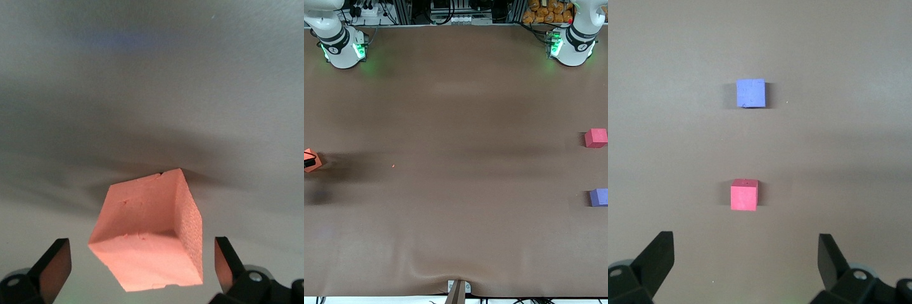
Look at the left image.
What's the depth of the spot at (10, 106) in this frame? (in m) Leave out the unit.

0.180

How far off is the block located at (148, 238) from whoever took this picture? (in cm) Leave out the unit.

14.4

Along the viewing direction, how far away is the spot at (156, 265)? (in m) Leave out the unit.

0.157

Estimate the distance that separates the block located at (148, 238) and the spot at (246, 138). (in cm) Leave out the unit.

9.2

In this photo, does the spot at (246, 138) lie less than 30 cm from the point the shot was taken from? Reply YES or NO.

YES

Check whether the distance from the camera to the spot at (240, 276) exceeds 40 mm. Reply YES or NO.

YES

